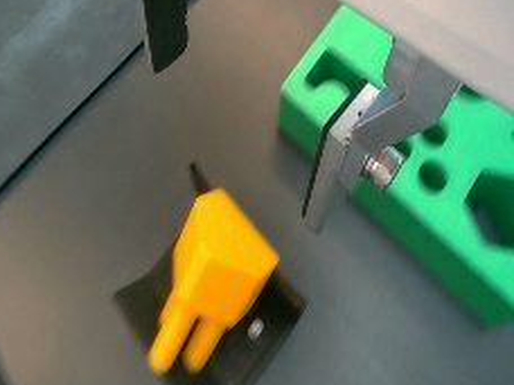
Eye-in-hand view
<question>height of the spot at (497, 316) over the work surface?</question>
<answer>The spot at (497, 316) is 24 mm above the work surface.</answer>
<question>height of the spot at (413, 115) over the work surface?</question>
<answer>Measured up from the work surface, the spot at (413, 115) is at 240 mm.</answer>
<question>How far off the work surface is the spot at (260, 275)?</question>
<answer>The spot at (260, 275) is 89 mm above the work surface.</answer>
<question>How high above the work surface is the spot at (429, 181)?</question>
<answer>The spot at (429, 181) is 29 mm above the work surface.</answer>
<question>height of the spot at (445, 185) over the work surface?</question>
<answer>The spot at (445, 185) is 46 mm above the work surface.</answer>
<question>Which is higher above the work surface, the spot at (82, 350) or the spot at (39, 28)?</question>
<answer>Of the spot at (82, 350) and the spot at (39, 28), the spot at (39, 28) is higher.</answer>
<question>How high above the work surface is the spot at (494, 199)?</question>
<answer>The spot at (494, 199) is 22 mm above the work surface.</answer>
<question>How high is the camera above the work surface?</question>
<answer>The lens's height over the work surface is 325 mm.</answer>
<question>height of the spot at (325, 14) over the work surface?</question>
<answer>Measured up from the work surface, the spot at (325, 14) is at 0 mm.</answer>
